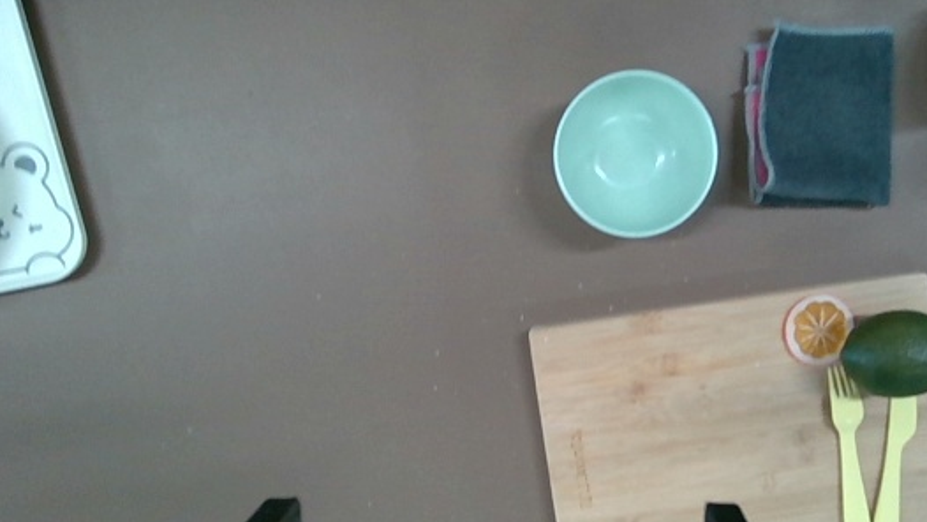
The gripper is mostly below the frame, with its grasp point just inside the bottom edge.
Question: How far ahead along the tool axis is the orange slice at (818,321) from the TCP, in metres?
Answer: 0.385

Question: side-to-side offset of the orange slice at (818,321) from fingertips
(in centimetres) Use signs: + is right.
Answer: 22.8

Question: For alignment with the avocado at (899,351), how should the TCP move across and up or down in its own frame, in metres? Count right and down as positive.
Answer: (0.269, 0.039)

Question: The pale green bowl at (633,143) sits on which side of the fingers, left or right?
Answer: right

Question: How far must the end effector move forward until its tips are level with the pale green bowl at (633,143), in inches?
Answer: 15.2

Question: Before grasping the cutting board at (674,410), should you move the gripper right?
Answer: Yes.

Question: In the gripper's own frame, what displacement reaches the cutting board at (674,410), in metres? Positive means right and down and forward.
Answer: (0.113, 0.100, 0.386)

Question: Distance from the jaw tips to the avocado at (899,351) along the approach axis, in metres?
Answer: 0.333

